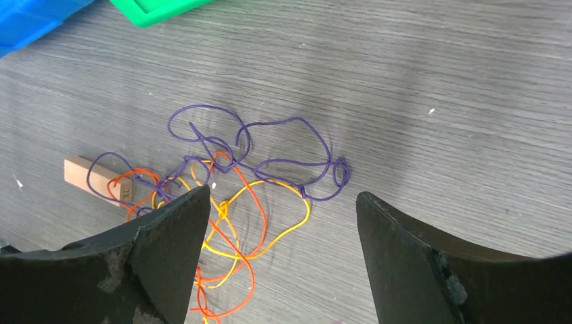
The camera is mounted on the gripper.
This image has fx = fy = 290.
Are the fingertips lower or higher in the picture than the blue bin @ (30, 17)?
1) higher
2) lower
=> 2
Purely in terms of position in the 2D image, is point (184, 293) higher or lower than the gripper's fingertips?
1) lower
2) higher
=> 1
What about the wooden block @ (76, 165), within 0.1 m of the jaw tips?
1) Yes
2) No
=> 2
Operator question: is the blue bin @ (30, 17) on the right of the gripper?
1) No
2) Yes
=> 1
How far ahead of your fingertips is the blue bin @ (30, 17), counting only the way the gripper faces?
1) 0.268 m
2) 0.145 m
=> 2
